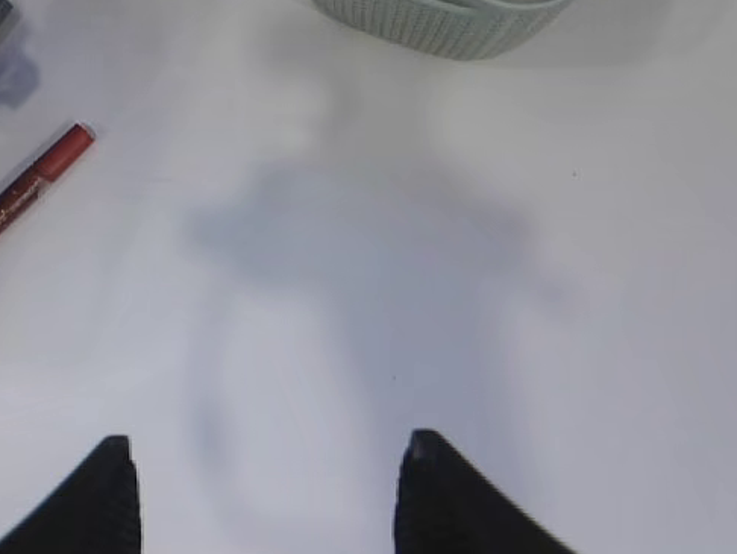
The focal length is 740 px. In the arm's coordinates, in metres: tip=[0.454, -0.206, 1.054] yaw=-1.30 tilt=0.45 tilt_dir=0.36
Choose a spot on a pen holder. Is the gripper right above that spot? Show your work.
Pen holder: at (461, 11)
Spot straight below the gripper: (277, 357)
Gap right in the picture: about 0.081 m
Gap up in the picture: about 0.153 m
Picture right, in the arm's axes = (cos(yaw), sin(yaw)) = (cos(-1.30), sin(-1.30)) = (0.267, -0.964)
Picture up, in the arm's axes = (-sin(yaw), cos(yaw)) = (0.964, 0.267)
Move = gap right * picture right + gap up * picture up = 0.081 * (0.267, -0.964) + 0.153 * (0.964, 0.267) = (0.169, -0.037) m
Target = tip + move = (0.454, -0.206) + (0.169, -0.037) = (0.623, -0.243) m
Distance to move = sqrt(0.169^2 + (-0.037)^2) = 0.173 m
Lined up (within 0.02 m)? 0.173 >= 0.02, so no
